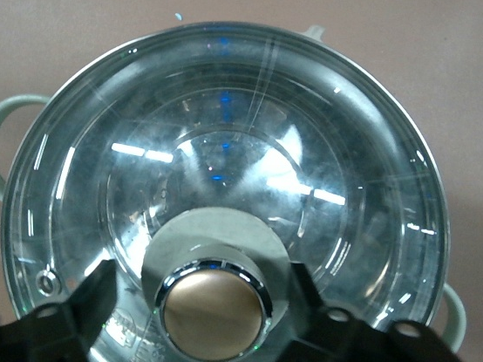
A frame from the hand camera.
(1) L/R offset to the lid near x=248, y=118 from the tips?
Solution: 1.0 inches right
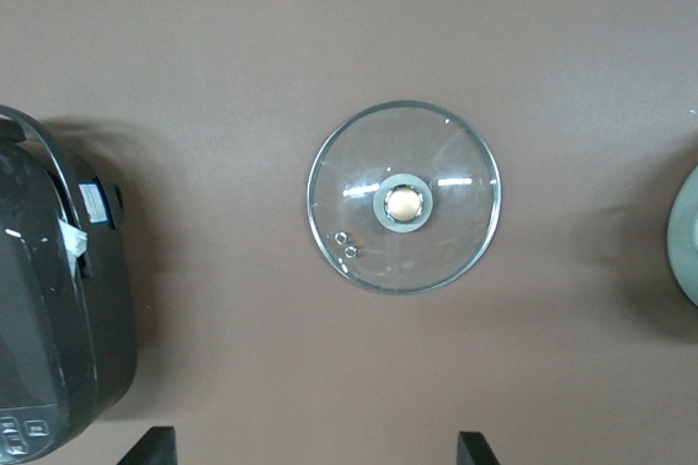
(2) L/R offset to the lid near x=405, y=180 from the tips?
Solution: 3.1 inches right
